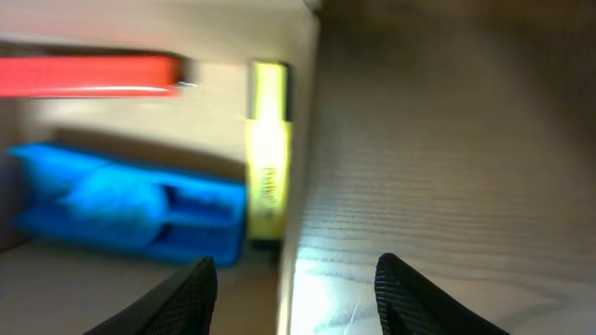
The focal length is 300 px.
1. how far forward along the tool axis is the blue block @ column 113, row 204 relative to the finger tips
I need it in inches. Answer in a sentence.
The fingertips would come level with the blue block @ column 113, row 204 after a forward move of 3.2 inches.
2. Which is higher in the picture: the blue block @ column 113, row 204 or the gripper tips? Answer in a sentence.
The blue block @ column 113, row 204 is higher in the picture.
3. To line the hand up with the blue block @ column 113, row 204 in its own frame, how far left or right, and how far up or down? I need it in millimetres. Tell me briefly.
The gripper should go 109 millimetres left and 24 millimetres down.
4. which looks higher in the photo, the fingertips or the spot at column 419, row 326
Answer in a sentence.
In the photo, the fingertips appear higher than the spot at column 419, row 326.
